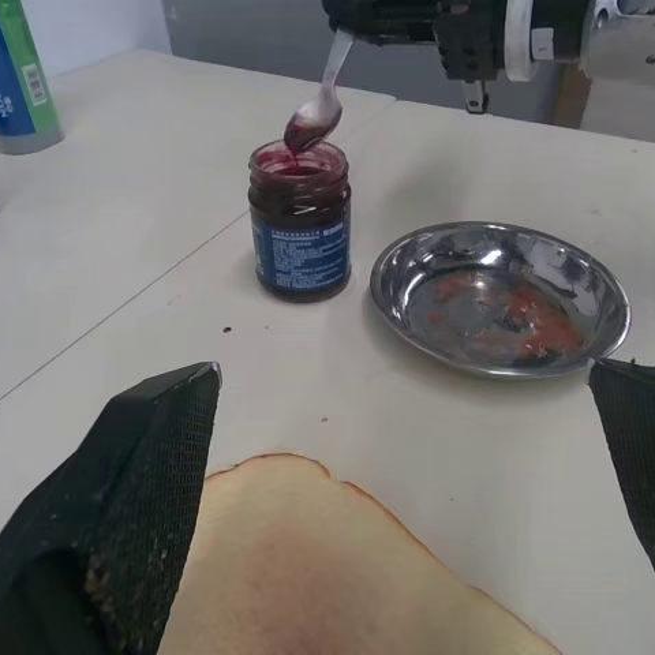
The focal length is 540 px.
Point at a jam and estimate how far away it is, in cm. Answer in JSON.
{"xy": [299, 190], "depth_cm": 27.3}
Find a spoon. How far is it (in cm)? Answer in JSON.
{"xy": [314, 122], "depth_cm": 28.1}
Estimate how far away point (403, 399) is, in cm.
26.3
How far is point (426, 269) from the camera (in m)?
0.33
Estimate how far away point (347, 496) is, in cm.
20.9
